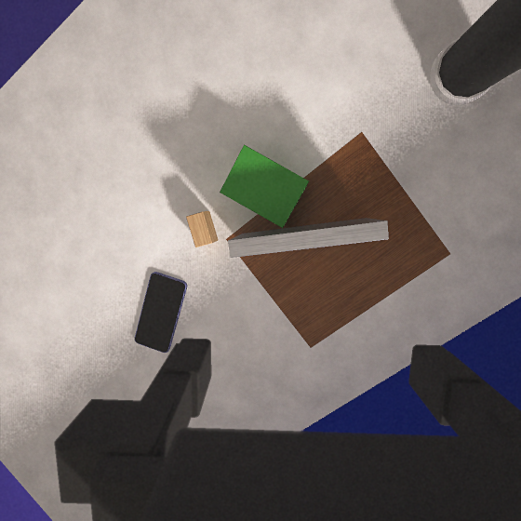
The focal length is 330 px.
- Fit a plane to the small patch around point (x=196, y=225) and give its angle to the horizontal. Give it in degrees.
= 0
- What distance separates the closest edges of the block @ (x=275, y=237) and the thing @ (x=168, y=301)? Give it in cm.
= 12.7
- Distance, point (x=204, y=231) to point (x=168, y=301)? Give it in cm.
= 15.9
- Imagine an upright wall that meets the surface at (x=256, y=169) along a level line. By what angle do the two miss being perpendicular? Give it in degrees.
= 0
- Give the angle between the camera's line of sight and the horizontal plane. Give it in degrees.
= 79
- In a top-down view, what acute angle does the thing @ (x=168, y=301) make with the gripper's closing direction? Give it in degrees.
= 74
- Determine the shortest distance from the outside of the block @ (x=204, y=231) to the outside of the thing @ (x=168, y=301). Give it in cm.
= 7.6
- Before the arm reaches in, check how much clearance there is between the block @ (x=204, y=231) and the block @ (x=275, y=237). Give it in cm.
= 4.5
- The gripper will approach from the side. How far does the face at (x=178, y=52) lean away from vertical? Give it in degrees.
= 90
